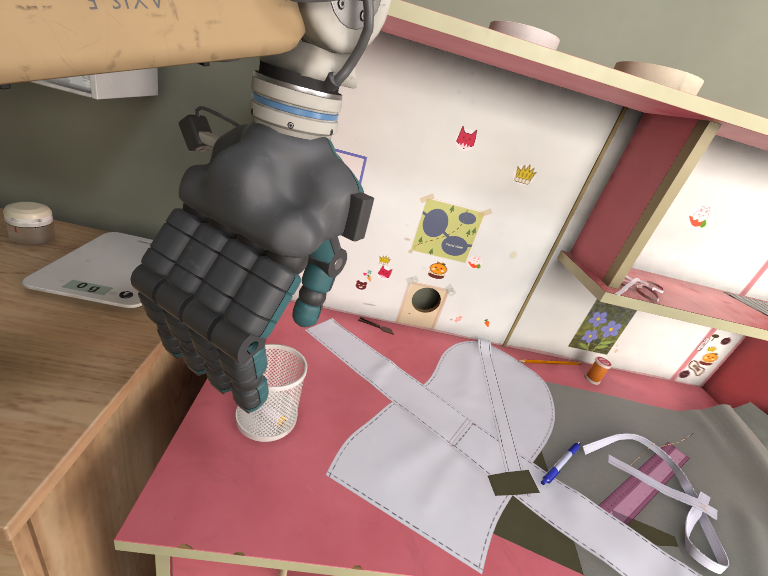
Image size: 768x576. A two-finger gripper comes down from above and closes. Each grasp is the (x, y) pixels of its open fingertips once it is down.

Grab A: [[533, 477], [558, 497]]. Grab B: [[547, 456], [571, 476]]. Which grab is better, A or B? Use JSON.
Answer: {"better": "B", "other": "off_balance"}

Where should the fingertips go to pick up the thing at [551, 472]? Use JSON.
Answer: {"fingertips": [[551, 455], [570, 471]]}

